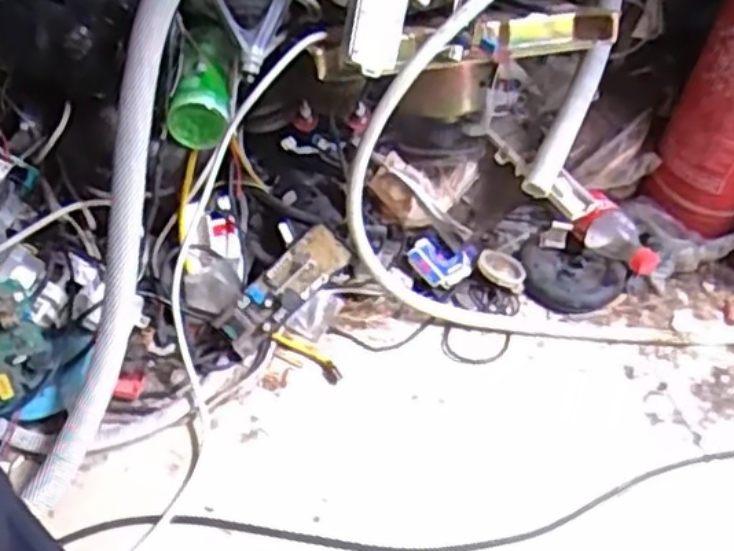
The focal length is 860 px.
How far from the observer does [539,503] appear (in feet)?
3.078

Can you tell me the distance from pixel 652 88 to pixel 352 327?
1.645ft

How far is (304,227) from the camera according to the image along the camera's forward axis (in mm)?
1013

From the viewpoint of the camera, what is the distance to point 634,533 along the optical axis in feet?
3.089

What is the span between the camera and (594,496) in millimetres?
954

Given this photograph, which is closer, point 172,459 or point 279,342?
point 172,459

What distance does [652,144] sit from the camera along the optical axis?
119.4 cm

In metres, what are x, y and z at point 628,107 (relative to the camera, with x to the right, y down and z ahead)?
(0.344, -0.221, 1.150)

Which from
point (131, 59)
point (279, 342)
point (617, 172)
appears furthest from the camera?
point (617, 172)

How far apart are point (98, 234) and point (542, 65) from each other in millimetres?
587

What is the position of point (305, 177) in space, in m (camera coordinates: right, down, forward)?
(-0.077, -0.122, 1.070)

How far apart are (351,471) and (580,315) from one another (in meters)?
0.371

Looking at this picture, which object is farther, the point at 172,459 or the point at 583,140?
the point at 583,140

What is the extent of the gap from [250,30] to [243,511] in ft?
1.691

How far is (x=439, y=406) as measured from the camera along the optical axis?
101.3 centimetres

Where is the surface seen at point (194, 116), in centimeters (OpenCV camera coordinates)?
(-19.2, -17.7, 94.0)

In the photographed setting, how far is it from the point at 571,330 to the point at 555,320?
0.071 feet

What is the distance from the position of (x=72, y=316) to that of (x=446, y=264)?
463mm

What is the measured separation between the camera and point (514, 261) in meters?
1.126

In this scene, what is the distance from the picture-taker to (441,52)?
0.937m

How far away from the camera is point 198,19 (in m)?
0.962

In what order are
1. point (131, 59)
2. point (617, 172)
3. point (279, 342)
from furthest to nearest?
point (617, 172)
point (279, 342)
point (131, 59)

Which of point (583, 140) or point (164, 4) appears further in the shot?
point (583, 140)
